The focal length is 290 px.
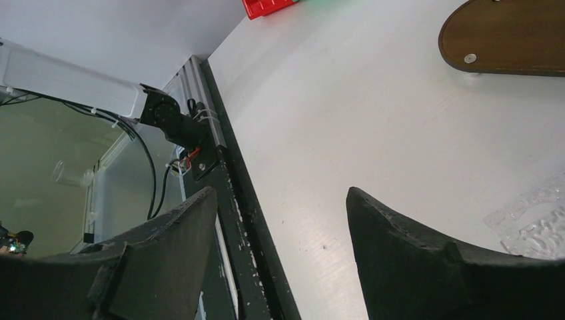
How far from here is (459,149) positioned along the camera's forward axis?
0.309 metres

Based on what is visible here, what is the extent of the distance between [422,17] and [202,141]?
44.7 centimetres

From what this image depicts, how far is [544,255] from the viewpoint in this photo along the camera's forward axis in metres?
0.241

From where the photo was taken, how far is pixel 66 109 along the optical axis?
2.695ft

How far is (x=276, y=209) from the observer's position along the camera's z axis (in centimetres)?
43.7

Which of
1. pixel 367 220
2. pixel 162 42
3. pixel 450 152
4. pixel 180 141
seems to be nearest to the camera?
pixel 367 220

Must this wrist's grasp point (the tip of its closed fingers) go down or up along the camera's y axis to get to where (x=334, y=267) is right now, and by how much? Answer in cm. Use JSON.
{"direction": "down", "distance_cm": 11.4}

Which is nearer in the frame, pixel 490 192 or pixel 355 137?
pixel 490 192

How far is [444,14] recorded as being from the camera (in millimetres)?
376

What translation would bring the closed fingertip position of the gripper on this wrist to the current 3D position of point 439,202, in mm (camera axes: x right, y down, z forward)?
(166, 28, 154)

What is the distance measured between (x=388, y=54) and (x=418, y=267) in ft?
1.310

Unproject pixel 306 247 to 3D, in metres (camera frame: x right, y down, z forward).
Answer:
(0.028, 0.116, 0.383)

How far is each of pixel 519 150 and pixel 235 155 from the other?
423 millimetres

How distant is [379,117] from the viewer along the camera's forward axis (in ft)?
1.255

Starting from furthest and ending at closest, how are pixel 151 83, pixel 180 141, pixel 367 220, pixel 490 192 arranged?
pixel 151 83
pixel 180 141
pixel 490 192
pixel 367 220

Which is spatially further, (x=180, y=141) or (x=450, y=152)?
(x=180, y=141)

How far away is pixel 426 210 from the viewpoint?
1.013ft

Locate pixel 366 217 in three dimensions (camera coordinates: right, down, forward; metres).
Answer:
(0.032, 0.023, 0.113)

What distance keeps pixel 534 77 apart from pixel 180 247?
1.204 feet

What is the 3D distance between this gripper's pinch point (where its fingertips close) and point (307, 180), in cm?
27.3

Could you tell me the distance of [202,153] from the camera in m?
0.593

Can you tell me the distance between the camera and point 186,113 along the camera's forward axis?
699 mm

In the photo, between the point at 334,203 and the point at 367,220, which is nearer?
the point at 367,220

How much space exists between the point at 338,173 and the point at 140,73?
0.673 m

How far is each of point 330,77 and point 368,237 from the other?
39.0cm

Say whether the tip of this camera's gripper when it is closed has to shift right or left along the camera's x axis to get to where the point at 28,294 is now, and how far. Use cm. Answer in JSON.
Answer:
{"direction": "left", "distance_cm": 3.6}

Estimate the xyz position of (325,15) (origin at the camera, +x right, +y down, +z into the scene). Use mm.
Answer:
(74, -263, 522)
